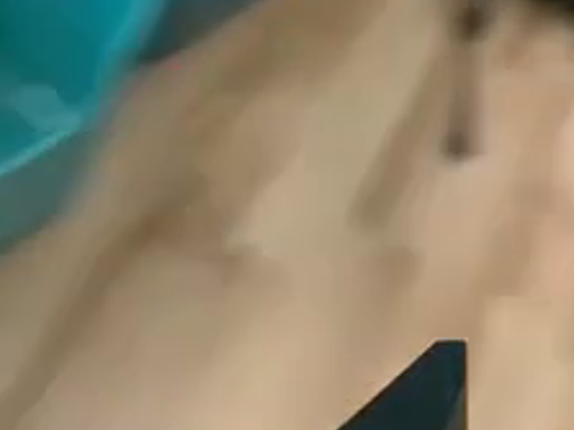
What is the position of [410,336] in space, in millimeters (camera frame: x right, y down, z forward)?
(61, 60, 410)

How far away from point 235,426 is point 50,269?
0.351 feet

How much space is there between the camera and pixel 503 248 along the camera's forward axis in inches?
17.98

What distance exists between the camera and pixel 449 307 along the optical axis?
16.71 inches

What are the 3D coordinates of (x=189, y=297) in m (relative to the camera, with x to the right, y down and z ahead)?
(-0.042, 0.038, 0.399)

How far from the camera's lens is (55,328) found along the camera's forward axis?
1.235ft

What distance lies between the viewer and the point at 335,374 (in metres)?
0.389

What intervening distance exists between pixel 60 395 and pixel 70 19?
6.46 inches

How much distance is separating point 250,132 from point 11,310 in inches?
6.07

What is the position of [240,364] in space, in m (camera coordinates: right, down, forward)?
(-0.019, 0.066, 0.383)

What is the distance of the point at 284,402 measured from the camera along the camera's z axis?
376 millimetres

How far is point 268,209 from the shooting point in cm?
43.8

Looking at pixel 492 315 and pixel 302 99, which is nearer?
pixel 492 315

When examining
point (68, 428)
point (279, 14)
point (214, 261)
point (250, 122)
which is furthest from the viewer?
point (279, 14)

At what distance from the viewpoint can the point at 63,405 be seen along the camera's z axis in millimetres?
358

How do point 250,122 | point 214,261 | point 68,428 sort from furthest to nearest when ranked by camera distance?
point 250,122
point 214,261
point 68,428

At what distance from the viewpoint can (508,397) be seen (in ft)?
1.308

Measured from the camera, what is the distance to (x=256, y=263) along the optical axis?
417 mm

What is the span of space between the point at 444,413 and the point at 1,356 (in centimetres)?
31.4

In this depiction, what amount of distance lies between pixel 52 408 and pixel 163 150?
0.476ft

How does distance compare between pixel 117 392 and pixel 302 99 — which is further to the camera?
pixel 302 99

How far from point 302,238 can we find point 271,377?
0.080m
